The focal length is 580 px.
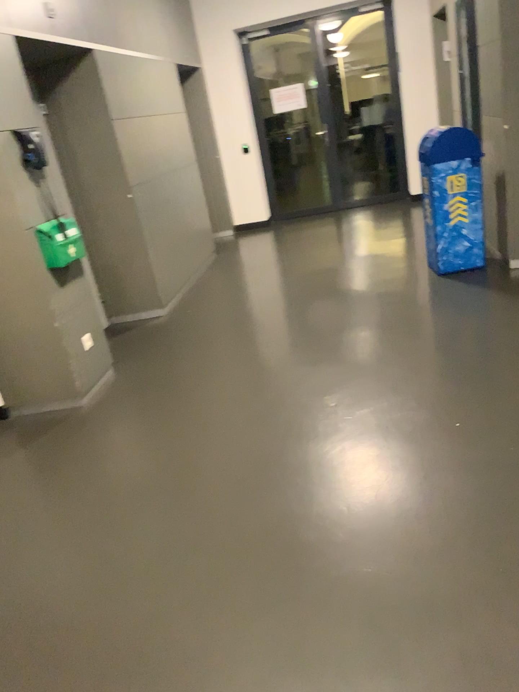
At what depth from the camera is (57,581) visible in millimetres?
2107

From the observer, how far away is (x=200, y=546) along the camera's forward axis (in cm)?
213

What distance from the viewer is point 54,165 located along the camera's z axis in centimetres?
443

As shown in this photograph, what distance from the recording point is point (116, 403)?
3480 millimetres

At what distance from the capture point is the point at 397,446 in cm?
247

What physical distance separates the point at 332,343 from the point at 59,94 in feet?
8.97

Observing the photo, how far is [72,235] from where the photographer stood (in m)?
3.42

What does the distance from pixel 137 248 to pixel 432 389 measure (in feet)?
9.30

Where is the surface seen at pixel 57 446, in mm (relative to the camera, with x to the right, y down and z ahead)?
(-1083, 579, 3107)

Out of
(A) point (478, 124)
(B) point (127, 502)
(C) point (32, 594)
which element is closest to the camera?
(C) point (32, 594)

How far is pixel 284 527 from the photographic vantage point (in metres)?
2.13

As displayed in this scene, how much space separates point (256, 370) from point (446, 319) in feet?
4.09

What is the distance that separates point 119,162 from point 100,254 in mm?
749

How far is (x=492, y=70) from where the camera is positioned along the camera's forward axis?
3816 millimetres

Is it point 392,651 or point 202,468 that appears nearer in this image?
point 392,651

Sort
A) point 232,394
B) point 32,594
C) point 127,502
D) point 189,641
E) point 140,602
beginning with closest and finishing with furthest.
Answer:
point 189,641
point 140,602
point 32,594
point 127,502
point 232,394

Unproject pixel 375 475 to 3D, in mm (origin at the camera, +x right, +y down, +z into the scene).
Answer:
(470, 549, 2311)

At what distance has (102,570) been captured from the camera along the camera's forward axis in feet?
6.93

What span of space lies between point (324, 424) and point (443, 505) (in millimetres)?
792

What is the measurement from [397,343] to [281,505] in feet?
5.06

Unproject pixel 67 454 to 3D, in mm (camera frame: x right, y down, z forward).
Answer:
(-989, 600, 2996)

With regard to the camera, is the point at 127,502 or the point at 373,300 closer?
the point at 127,502

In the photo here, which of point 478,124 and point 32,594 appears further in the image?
point 478,124
